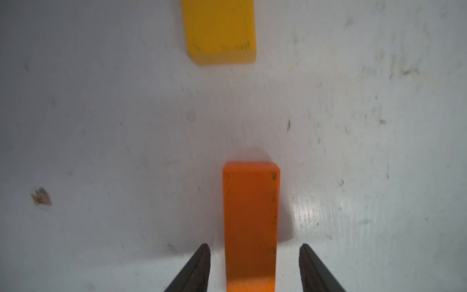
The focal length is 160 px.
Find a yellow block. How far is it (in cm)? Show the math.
Position in the image: (220, 30)
Endpoints: (184, 33), (255, 29)
Apparent size = √((255 − 184)² + (33 − 29)²) = 71 px
Actual size ≈ 2.9 cm
Distance from the camera = focal length × actual size ÷ apparent size = 160 × 2.9 ÷ 71 = 6.5 cm
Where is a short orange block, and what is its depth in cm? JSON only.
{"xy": [249, 214], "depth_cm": 8.0}
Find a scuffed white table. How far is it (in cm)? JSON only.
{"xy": [100, 126], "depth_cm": 8.5}
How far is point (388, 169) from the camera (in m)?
0.096
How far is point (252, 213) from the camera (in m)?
0.080
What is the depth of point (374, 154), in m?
0.093
